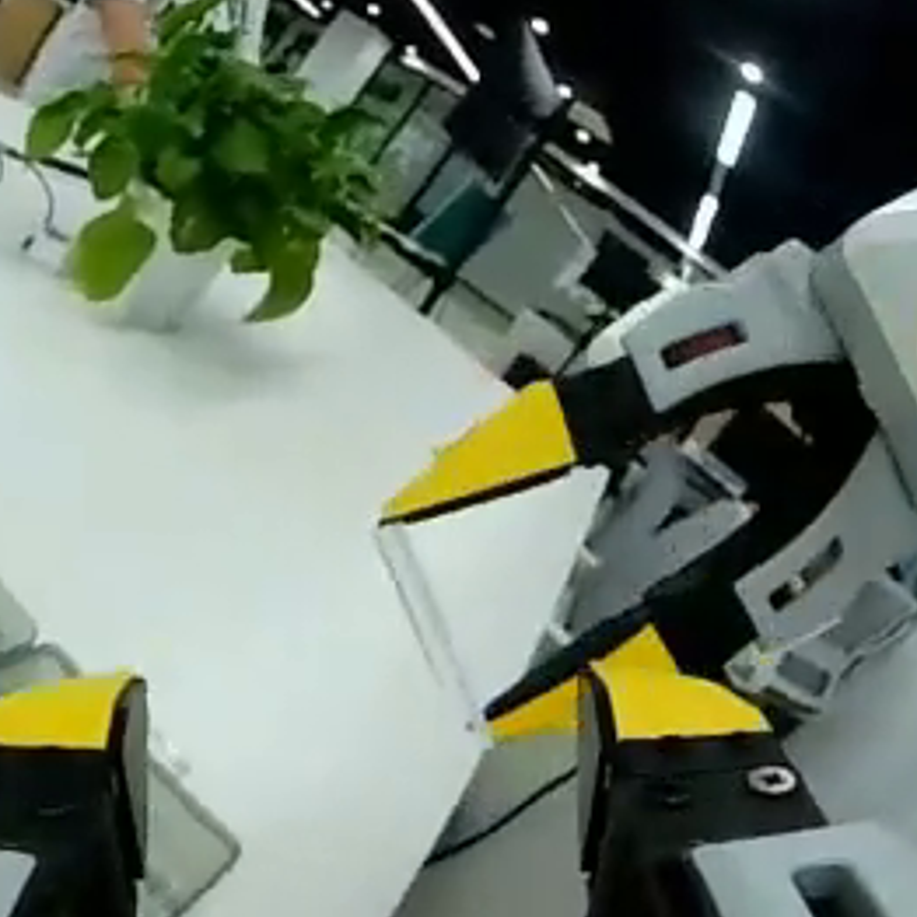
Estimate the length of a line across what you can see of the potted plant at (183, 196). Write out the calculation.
True size ≈ 26.9 cm
Edge pixels: (77, 279), (310, 99)
Size in the image = √((310 − 77)² + (279 − 99)²) = 294 px
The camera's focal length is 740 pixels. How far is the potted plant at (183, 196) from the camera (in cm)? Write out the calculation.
Depth = focal length × true size ÷ size in the image = 740 × 26.9 ÷ 294 = 67.7 cm
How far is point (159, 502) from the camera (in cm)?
47.5
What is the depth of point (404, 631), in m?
0.527
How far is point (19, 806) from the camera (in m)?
0.067
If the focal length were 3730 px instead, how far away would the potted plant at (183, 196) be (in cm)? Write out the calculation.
Depth = focal length × true size ÷ size in the image = 3730 × 26.9 ÷ 294 = 341.3 cm
